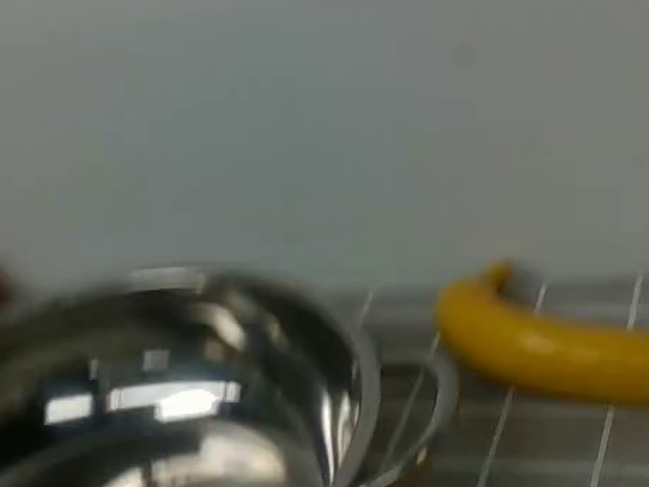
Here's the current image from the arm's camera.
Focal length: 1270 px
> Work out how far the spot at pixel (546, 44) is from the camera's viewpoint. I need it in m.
0.595 m
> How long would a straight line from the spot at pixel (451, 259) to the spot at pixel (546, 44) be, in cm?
14.0 cm
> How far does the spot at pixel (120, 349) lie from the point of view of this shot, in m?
0.605 m
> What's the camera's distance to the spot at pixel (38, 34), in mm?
662 mm
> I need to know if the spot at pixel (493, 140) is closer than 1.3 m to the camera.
yes
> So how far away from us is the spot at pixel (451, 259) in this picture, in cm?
68.8 cm
